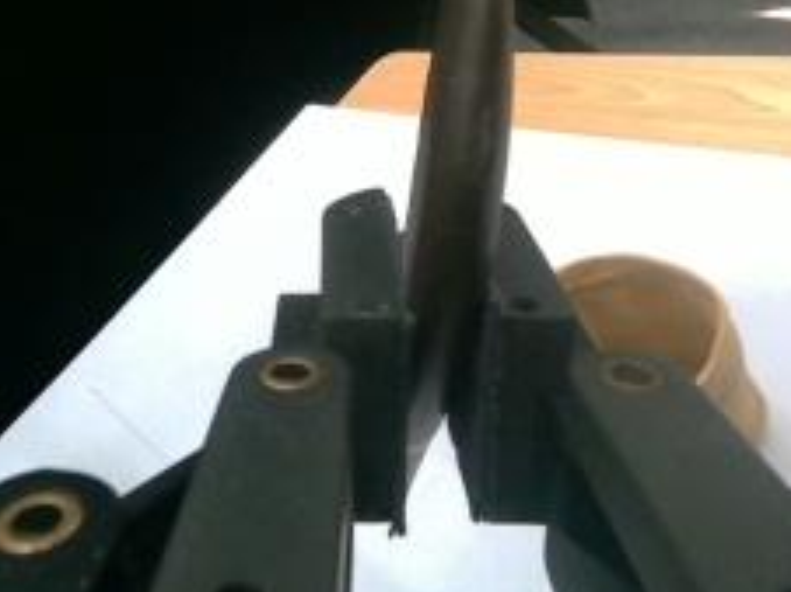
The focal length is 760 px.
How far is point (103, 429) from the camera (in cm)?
50.9
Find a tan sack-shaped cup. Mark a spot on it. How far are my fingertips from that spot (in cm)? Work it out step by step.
Where the fingertips would meet: pixel (405, 260), depth ≈ 11.2 cm
Tan sack-shaped cup: pixel (652, 313), depth ≈ 29.3 cm
Ahead = object depth - fingertip depth = 29.3 - 11.2 = 18.1 cm
Right of the fingertips ≈ 11.0 cm
Down from the fingertips ≈ 3.1 cm
Total distance = sqrt(ahead^2 + right^2 + down^2) = sqrt(18.1^2 + 11.0^2 + 3.1^2) = 21.4 cm
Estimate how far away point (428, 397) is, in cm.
8.7
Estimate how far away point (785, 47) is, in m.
1.366
